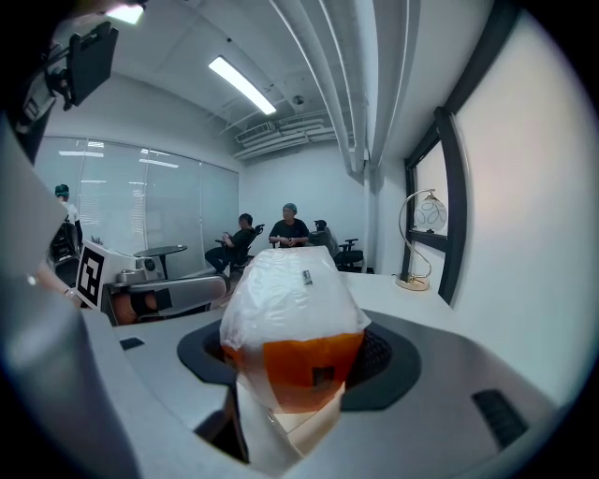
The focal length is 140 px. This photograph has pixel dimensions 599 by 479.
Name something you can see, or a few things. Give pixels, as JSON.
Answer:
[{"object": "pack", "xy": [291, 326]}]

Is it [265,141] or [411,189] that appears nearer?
[411,189]

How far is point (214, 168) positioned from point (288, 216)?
2339 millimetres

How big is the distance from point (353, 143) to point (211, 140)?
3.07m

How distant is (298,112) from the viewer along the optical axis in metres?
2.25

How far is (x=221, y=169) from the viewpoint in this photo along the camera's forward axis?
9.640 feet

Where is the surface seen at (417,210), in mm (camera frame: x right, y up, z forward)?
(466, 114, 459)

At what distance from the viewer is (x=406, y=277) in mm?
526

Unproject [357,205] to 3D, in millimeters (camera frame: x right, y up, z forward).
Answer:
(1137, 666, 2670)

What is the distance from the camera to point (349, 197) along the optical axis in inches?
106.56

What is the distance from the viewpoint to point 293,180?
10.101 feet

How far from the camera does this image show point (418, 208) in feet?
1.49

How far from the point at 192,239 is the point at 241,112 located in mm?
2874

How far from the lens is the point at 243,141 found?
2.72 m

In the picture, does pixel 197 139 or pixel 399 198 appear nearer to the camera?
pixel 399 198

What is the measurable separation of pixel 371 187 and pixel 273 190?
7.050 ft

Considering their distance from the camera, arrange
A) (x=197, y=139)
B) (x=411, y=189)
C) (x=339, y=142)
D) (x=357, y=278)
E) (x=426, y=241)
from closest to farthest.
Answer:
(x=357, y=278), (x=426, y=241), (x=411, y=189), (x=339, y=142), (x=197, y=139)

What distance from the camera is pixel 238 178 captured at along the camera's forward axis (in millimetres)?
3464
